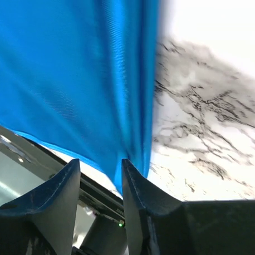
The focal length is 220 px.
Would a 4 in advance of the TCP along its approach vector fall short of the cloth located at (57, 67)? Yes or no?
no
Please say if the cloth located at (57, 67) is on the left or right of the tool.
left
